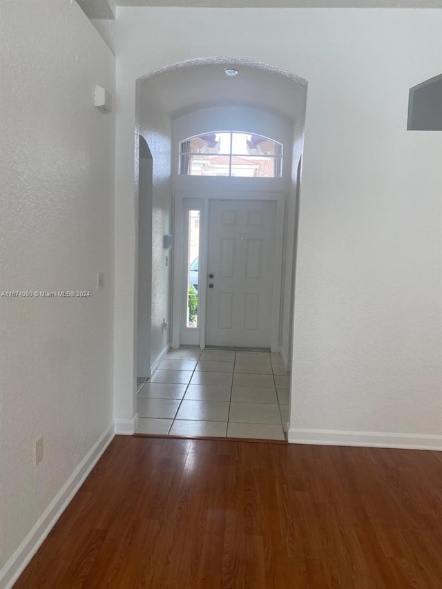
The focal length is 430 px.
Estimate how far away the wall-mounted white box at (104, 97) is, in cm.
245.1
